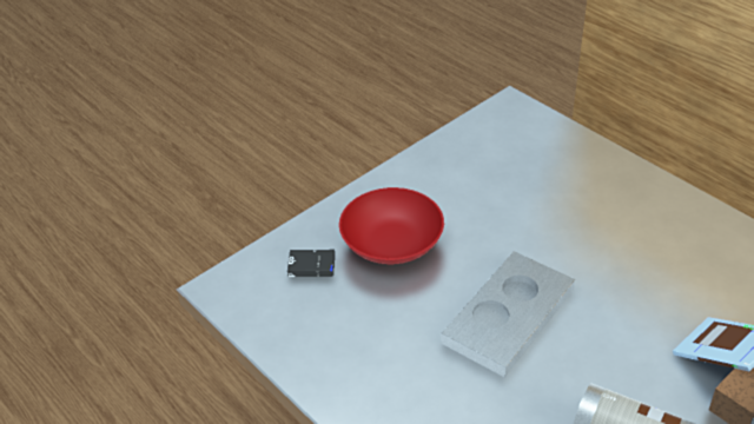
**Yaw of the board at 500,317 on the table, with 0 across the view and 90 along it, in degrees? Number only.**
53

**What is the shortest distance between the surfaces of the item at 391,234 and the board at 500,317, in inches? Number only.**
3

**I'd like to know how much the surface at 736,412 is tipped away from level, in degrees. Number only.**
90

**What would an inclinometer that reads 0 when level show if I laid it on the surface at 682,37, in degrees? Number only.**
90

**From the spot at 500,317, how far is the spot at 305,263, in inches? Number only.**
9

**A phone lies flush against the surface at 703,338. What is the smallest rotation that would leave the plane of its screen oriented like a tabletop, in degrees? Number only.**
29

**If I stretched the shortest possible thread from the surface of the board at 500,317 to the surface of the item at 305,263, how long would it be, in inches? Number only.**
6

